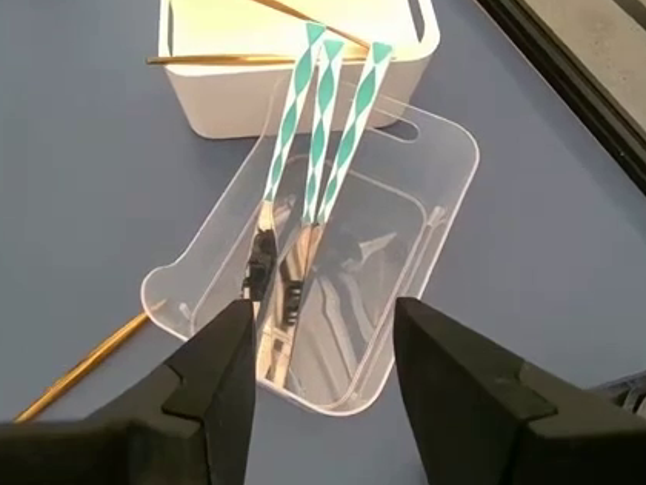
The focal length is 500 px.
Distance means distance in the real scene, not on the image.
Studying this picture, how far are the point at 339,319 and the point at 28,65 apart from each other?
1.191ft

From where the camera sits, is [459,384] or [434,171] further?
[434,171]

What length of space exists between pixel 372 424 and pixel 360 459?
0.074ft

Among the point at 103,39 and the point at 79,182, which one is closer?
the point at 79,182

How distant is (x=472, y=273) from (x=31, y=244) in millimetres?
326

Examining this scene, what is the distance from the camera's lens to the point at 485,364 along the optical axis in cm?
7.7

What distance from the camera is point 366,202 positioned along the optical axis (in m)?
0.386

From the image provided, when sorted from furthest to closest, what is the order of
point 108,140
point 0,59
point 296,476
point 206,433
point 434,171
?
point 0,59
point 108,140
point 434,171
point 296,476
point 206,433

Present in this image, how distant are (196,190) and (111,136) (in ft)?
0.303

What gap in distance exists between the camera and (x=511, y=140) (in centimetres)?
41.9

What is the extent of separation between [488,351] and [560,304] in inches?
12.23

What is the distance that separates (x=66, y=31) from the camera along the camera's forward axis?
45.0cm

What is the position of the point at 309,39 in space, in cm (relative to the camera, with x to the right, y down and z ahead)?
(-0.9, -13.1, 32.3)

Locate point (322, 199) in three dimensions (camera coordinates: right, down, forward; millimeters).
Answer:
(-1, -28, 325)

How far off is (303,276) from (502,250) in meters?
0.149

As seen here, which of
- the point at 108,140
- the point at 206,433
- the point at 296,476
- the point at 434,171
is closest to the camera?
the point at 206,433

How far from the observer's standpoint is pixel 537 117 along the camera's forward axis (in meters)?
0.431

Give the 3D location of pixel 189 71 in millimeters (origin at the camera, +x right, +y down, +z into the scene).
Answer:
(-90, -115, 330)

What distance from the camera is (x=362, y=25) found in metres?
0.446

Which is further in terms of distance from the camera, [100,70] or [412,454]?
[100,70]

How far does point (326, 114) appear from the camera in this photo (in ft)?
1.053

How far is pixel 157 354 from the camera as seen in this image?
32.6cm

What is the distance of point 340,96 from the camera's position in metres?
0.327
